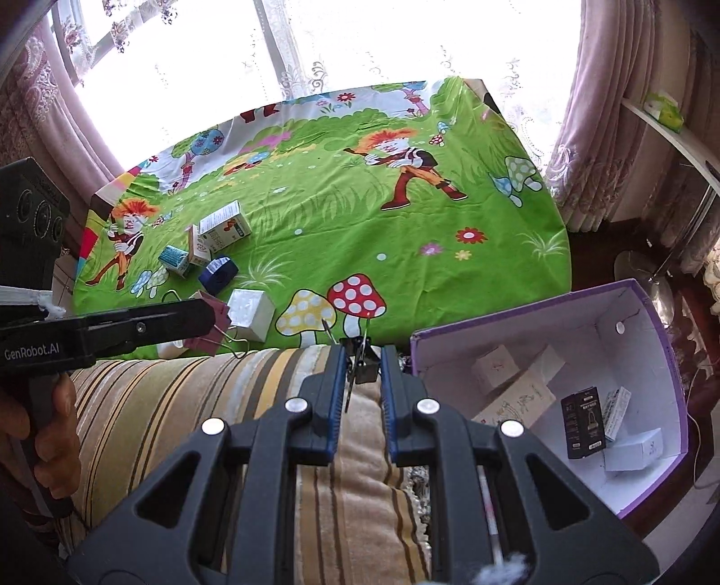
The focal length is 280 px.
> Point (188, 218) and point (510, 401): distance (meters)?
The distance is about 0.580 m.
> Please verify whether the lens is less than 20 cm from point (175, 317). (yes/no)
Yes
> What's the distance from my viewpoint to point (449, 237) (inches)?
12.2 in.
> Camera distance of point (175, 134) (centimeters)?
62.3 cm from the camera.
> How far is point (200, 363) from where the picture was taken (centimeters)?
20.6 cm.
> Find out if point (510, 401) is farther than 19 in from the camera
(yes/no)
No
